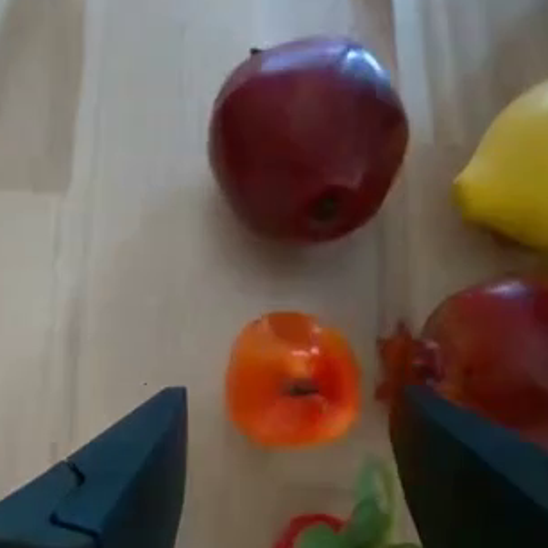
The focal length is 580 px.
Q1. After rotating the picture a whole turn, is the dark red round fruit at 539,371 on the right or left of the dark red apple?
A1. right

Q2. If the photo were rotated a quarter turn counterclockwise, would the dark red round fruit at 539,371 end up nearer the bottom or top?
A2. top

